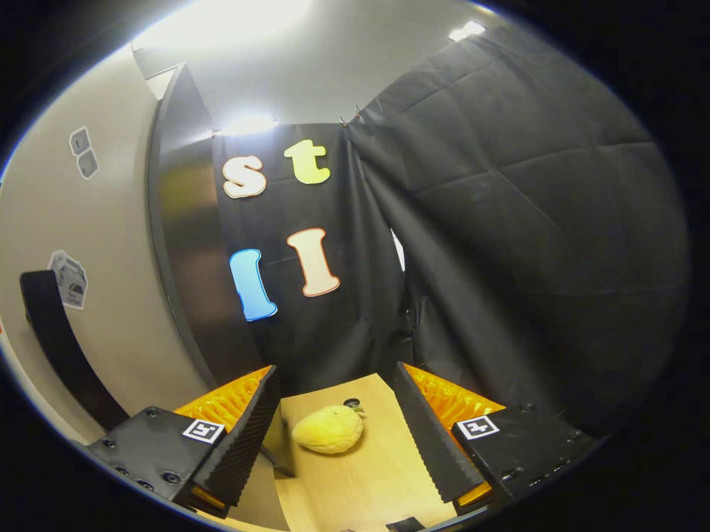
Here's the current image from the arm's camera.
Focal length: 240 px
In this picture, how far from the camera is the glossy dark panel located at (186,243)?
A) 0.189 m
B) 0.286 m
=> B)
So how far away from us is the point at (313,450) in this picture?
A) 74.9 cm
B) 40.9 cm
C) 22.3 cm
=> B)
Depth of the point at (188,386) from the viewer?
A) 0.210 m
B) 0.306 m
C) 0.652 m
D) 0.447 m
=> A)
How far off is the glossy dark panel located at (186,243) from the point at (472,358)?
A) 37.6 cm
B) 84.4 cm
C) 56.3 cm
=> B)
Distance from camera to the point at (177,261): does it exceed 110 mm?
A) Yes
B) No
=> A)
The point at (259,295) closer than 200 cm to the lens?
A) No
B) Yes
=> B)
